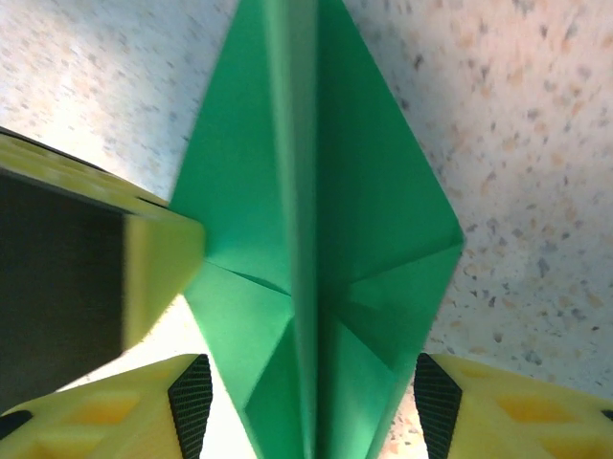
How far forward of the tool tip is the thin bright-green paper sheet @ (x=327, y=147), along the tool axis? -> Something like 0.040 metres.
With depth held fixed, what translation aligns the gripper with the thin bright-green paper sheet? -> Translate 0.004 metres right and 0.046 metres up.
